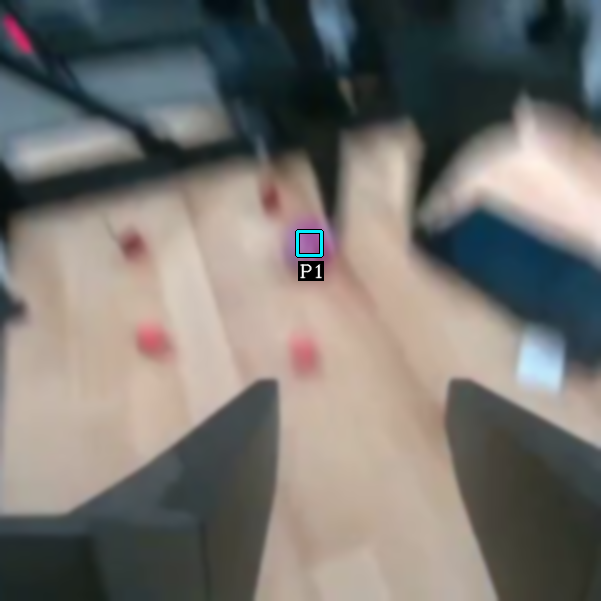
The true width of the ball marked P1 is 2.0 inches.
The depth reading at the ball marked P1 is 21.0 inches.
